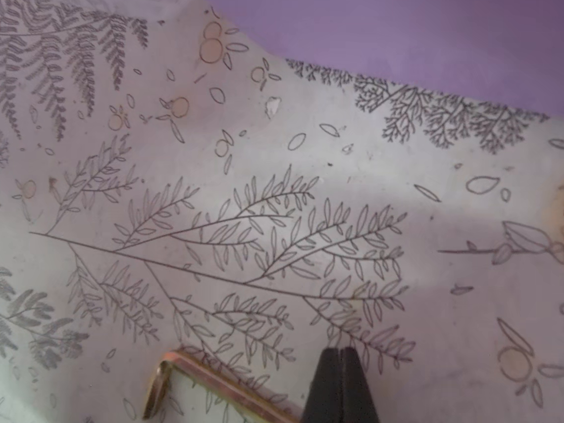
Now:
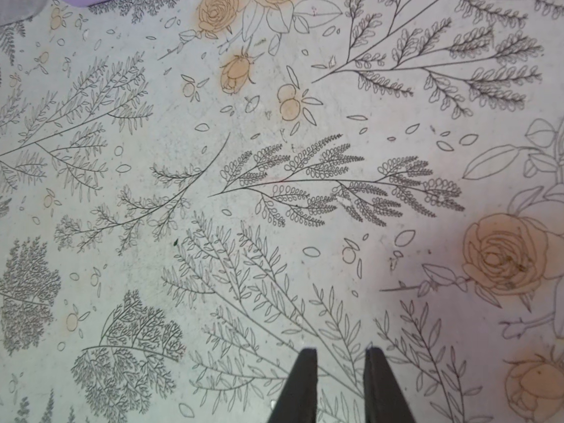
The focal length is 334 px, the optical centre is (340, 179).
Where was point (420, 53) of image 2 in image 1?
out of view
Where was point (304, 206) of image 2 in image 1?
out of view
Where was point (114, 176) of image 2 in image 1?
out of view
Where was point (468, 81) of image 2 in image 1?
out of view
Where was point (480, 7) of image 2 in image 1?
out of view
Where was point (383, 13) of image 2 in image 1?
out of view
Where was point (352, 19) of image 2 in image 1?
out of view
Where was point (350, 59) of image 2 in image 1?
out of view
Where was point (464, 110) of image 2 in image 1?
out of view
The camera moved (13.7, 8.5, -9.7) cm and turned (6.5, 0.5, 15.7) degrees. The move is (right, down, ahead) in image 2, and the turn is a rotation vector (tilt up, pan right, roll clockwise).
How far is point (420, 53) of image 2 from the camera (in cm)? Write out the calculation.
Same point in image 1: out of view, so can't triangulate
Depth ≈ 13.7 cm
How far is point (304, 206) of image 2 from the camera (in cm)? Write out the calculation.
Same point in image 1: out of view, so can't triangulate
Depth ≈ 14.5 cm
